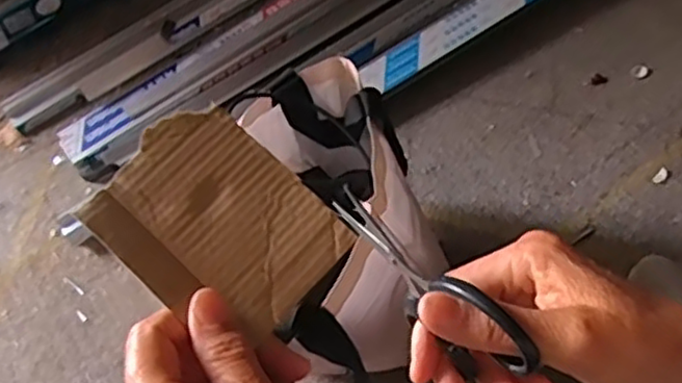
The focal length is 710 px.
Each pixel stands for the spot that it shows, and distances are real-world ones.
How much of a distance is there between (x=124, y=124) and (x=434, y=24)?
51.2 cm

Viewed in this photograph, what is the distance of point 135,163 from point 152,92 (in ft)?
2.78

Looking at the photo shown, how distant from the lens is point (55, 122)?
3.798 feet

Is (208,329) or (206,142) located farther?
(206,142)

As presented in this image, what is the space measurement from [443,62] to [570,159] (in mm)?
246

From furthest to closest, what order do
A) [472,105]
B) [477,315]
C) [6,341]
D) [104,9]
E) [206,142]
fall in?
1. [104,9]
2. [472,105]
3. [6,341]
4. [206,142]
5. [477,315]

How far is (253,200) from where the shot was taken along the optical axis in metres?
0.33

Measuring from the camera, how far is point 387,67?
1.10 metres

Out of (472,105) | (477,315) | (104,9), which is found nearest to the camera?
(477,315)

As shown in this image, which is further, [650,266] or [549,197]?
[549,197]

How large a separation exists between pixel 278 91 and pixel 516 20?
51.7 centimetres

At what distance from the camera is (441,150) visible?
1055mm

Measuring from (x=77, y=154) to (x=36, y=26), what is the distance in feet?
1.02

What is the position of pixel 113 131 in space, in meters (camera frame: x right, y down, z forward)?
(-0.354, -0.093, 1.104)

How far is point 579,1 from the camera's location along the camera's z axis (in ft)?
3.76

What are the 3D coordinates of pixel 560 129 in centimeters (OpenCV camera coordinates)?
(32.4, -9.1, 104.4)

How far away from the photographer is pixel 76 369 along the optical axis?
0.92 meters

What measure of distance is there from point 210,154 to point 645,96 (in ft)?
2.96

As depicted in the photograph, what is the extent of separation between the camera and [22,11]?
123.1 centimetres

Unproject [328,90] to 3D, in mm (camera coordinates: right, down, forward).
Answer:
(-15, -116, 813)

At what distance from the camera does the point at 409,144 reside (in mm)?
1064

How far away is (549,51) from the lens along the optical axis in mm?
1111

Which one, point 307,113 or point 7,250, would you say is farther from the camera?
point 7,250
